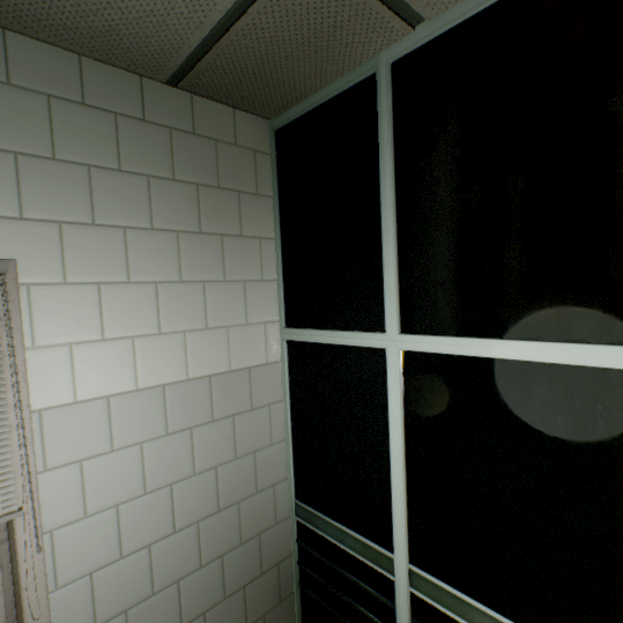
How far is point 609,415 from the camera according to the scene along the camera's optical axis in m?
1.18

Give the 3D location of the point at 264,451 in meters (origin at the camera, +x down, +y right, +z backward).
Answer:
(0.84, -0.29, -2.19)

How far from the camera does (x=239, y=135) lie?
2.08m

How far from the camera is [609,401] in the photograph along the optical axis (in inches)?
46.3

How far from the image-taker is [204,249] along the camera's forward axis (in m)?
1.93

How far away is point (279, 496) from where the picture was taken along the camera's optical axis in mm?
2270

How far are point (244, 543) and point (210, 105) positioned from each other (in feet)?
7.98

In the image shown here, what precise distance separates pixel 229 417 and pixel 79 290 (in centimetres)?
99

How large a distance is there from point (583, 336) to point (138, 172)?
1.88 m

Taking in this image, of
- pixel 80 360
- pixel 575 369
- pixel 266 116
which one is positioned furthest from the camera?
pixel 266 116

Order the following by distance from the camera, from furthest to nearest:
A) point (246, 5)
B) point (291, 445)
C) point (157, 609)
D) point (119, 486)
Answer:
point (291, 445) → point (157, 609) → point (119, 486) → point (246, 5)

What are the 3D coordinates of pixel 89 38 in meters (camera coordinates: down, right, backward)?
(-1.06, -0.87, -1.43)

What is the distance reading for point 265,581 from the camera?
220cm

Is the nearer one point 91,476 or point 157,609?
point 91,476

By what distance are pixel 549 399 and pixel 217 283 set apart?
5.11ft

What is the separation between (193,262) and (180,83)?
0.85 metres

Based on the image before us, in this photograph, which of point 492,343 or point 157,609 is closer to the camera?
point 492,343

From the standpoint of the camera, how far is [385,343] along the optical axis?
1.72 metres

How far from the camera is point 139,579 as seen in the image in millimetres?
1688

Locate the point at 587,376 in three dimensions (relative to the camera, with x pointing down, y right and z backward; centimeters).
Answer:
(21, 88, -121)

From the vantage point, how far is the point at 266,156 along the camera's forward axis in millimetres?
2209

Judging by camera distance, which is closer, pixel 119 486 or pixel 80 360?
pixel 80 360

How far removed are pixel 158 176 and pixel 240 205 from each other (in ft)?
1.53
